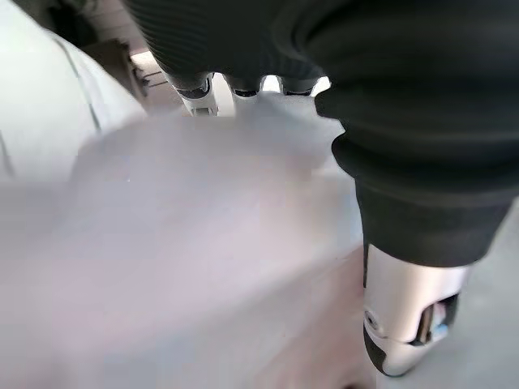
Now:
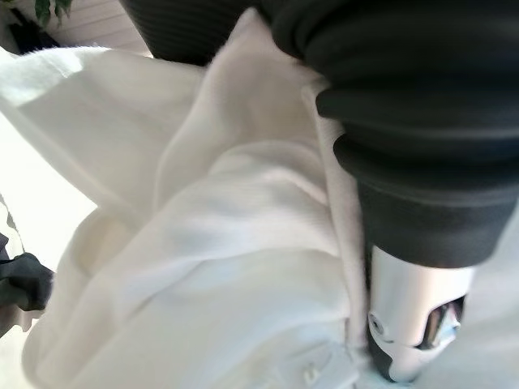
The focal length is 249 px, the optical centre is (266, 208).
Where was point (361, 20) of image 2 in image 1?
on the gripper
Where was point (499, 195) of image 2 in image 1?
on the gripper
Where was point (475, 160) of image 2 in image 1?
on the gripper
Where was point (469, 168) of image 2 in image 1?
on the gripper
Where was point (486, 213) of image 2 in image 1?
on the gripper
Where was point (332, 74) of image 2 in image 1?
on the gripper
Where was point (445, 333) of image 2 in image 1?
moved
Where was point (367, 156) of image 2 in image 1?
on the gripper
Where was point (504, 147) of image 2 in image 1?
on the gripper
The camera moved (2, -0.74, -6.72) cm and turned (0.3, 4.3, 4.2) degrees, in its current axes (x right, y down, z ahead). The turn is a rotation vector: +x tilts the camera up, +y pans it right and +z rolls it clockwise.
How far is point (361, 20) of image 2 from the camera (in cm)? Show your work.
Same point in image 1: it moves with the camera, so can't triangulate
Depth by eye ≈ 6.1 cm
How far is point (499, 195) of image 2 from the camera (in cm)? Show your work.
Same point in image 1: it moves with the camera, so can't triangulate
Depth by eye ≈ 6.4 cm
